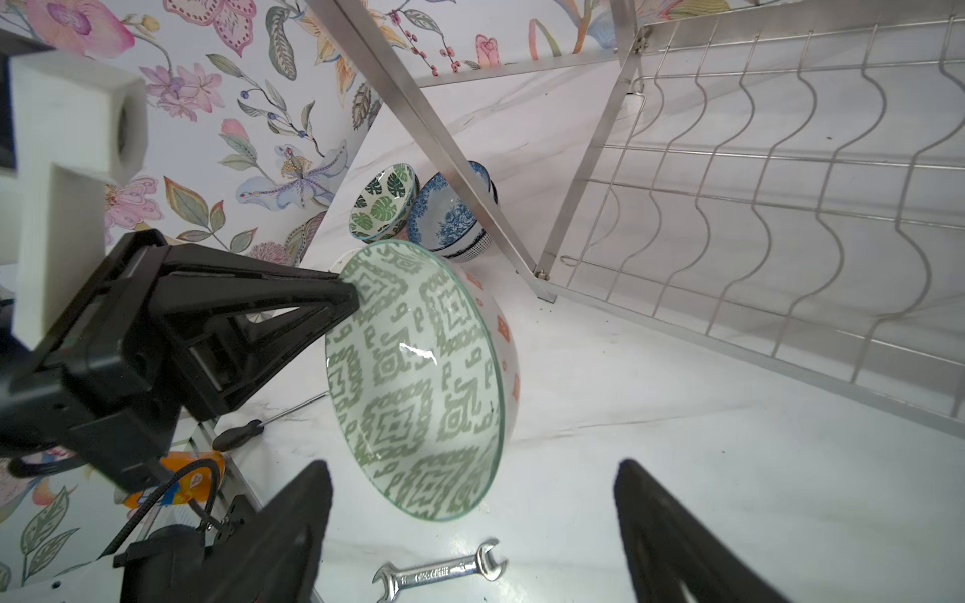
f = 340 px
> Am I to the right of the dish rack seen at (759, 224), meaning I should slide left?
No.
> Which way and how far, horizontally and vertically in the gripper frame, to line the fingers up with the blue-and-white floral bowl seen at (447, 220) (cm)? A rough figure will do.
left by 3; down by 3
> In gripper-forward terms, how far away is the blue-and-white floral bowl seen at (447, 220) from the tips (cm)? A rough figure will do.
36
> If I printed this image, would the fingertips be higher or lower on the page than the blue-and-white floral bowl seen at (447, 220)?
Lower.
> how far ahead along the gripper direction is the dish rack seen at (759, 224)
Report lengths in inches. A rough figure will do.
9
